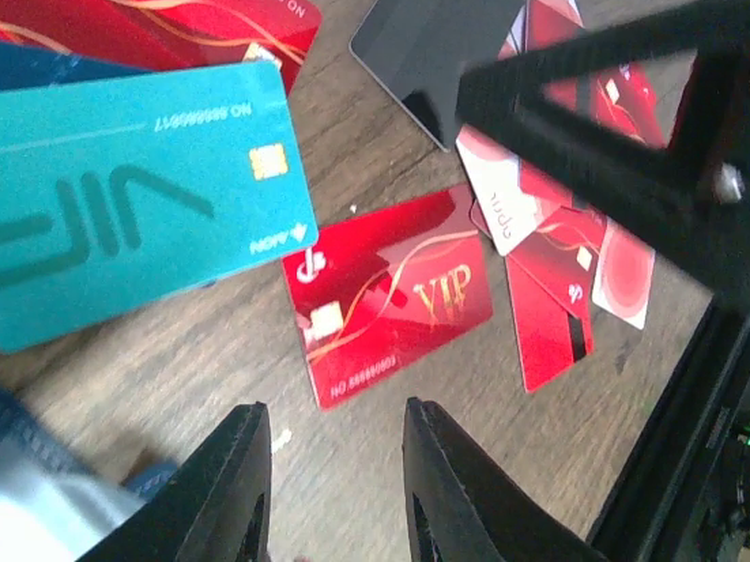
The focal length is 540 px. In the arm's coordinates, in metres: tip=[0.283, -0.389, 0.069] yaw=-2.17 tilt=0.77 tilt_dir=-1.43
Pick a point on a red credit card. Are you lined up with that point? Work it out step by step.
Red credit card: pixel (388, 286)
Spot straight below the gripper: (212, 381)
Gap right in the picture ≈ 0.061 m
Gap up in the picture ≈ 0.024 m
Picture right, in the arm's axes = (cos(yaw), sin(yaw)) = (cos(-2.17), sin(-2.17)) = (-0.564, -0.826)
Picture up, in the arm's axes = (-sin(yaw), cos(yaw)) = (0.826, -0.564)
Move = gap right × picture right + gap up × picture up = 0.061 × (-0.564, -0.826) + 0.024 × (0.826, -0.564) = (-0.015, -0.064) m
Target = tip + move = (0.283, -0.389) + (-0.015, -0.064) = (0.268, -0.453) m
Length of the move = √((-0.015)² + (-0.064)²) = 0.066 m
Lined up (within 0.02 m)? 0.066 ≥ 0.02, so no
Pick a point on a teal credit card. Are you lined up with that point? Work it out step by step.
Teal credit card: pixel (101, 197)
Spot straight below the gripper: (212, 381)
Gap right in the picture ≈ -0.029 m
Gap up in the picture ≈ 0.047 m
Picture right, in the arm's axes = (cos(yaw), sin(yaw)) = (cos(-2.17), sin(-2.17)) = (-0.564, -0.826)
Picture up, in the arm's axes = (-sin(yaw), cos(yaw)) = (0.826, -0.564)
Move = gap right × picture right + gap up × picture up = -0.029 × (-0.564, -0.826) + 0.047 × (0.826, -0.564) = (0.055, -0.003) m
Target = tip + move = (0.283, -0.389) + (0.055, -0.003) = (0.338, -0.392) m
Length of the move = √(0.055² + (-0.003)²) = 0.055 m
Lined up (within 0.02 m)? 0.055 ≥ 0.02, so no
